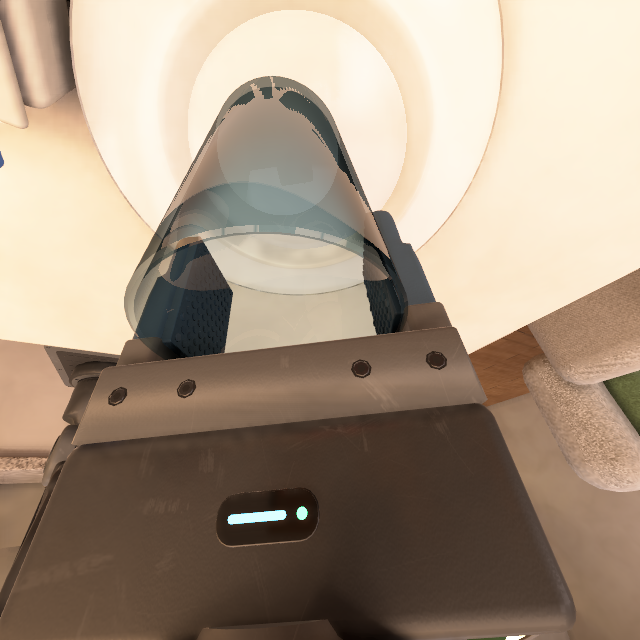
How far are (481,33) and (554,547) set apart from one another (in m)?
5.39

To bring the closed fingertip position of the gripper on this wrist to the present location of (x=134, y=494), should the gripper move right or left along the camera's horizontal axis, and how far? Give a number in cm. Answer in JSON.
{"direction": "left", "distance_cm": 2.3}

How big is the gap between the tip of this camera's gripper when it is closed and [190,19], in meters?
0.13

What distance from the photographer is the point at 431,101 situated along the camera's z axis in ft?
0.54

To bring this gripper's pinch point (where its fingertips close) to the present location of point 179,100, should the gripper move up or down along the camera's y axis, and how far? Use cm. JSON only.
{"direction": "up", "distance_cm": 10.3}

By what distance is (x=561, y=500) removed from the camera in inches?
137.18

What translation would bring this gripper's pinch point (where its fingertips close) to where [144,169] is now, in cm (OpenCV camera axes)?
(-10.6, -7.3, 5.6)

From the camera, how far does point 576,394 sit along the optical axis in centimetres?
125.1

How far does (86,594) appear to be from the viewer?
1.80 inches

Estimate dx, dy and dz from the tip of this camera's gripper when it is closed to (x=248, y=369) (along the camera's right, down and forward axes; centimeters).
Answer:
(-0.4, 4.2, -6.0)

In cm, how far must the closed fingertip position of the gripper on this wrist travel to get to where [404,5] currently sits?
13.6

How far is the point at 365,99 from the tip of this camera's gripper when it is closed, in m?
0.13

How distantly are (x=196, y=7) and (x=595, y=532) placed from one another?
205.90 inches

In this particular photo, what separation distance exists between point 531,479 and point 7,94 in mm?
5396

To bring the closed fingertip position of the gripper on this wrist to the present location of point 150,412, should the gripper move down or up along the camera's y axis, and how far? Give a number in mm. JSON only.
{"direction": "down", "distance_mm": 52}

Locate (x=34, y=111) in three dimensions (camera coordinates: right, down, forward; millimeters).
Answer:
(-179, -131, 168)

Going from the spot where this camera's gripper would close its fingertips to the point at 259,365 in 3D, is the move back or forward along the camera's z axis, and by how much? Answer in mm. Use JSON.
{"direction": "back", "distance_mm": 60}

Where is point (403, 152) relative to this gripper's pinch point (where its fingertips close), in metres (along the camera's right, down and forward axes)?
(0.076, -0.095, 0.072)

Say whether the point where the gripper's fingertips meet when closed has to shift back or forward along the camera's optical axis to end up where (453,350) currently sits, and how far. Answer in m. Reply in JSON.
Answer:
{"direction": "back", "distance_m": 0.063}

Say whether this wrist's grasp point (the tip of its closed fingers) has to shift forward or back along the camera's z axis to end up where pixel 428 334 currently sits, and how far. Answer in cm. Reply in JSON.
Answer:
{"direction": "back", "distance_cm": 6.0}
